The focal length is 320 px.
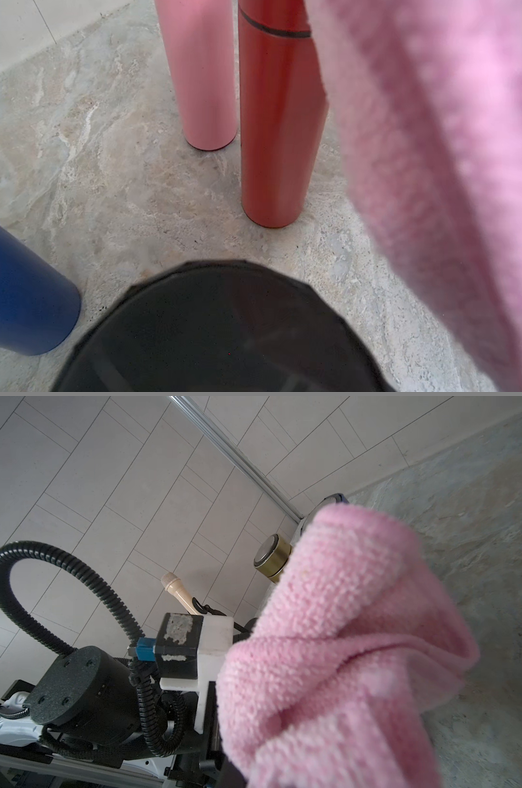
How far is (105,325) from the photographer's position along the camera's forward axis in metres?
0.070

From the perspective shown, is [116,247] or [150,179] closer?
[116,247]

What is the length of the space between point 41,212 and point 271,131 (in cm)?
26.5

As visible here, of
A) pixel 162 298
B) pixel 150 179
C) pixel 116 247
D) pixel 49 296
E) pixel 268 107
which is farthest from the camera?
pixel 150 179

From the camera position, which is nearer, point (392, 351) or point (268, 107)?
point (268, 107)

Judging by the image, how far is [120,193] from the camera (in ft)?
1.100

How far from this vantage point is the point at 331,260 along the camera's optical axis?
30.6 cm

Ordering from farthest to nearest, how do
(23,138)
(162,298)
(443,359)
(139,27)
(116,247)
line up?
(139,27) > (23,138) > (116,247) > (443,359) > (162,298)

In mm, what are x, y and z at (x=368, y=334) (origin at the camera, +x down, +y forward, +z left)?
(106, 273, -87)

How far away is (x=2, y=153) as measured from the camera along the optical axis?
0.360 metres

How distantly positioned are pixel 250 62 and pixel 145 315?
15.0cm

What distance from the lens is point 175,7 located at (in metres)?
0.240

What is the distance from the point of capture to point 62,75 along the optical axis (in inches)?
16.95

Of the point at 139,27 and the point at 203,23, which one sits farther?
the point at 139,27

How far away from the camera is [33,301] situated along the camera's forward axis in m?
0.216

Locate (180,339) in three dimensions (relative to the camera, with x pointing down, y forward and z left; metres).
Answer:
(0.029, 0.069, 0.018)

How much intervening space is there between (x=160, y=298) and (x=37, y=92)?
0.465 metres

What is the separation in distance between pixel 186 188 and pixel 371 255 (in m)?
0.195

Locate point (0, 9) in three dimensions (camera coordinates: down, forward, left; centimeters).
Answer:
(-24.3, 41.8, 36.2)

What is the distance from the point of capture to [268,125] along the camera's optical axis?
0.704 ft

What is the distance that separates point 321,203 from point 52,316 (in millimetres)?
255

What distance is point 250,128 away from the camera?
22.8cm

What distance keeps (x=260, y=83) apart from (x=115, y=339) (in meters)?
0.156
